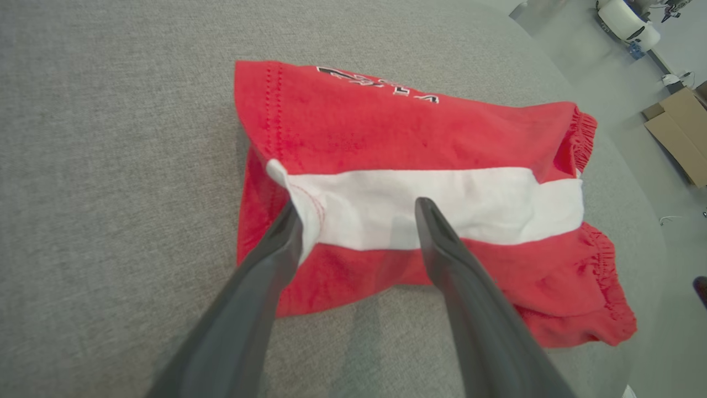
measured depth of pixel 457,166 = 12.1 cm
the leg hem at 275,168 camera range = 10.4 cm
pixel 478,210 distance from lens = 11.6 cm
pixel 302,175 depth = 10.9 cm
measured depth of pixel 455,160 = 12.2 cm
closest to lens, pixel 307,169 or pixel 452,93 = Pixel 307,169
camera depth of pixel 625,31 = 229.3 cm
